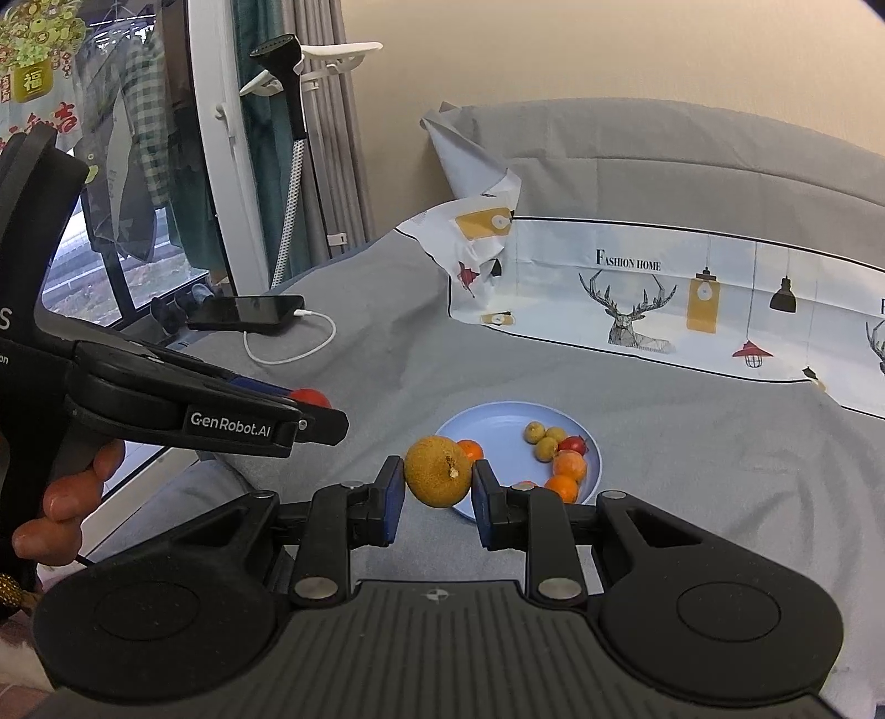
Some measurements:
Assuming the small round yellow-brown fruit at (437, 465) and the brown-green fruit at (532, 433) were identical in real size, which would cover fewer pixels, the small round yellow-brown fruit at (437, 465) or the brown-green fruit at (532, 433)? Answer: The brown-green fruit
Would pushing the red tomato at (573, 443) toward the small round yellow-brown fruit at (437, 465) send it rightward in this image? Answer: No
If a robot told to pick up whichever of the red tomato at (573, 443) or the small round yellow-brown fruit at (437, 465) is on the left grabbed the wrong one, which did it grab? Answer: The red tomato
